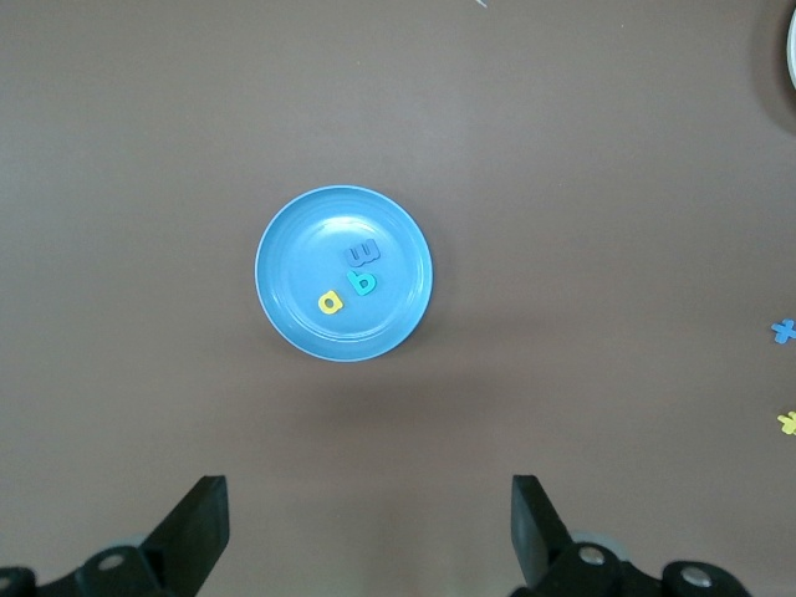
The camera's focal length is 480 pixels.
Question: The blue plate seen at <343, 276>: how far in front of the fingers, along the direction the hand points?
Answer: Approximately 39.6 cm

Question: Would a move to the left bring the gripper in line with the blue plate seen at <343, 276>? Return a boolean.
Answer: True

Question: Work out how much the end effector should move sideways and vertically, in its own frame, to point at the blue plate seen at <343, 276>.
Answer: Left: 5.7 cm / up: 5.9 cm

